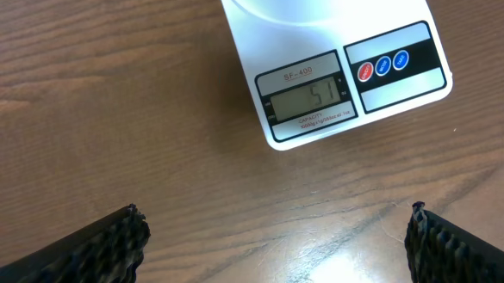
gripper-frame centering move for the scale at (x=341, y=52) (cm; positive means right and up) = (5.0, 3.0)
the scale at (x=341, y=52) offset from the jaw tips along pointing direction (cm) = 15.0
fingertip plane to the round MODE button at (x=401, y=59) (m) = 0.147
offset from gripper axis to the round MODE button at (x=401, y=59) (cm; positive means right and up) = (9.6, 2.5)
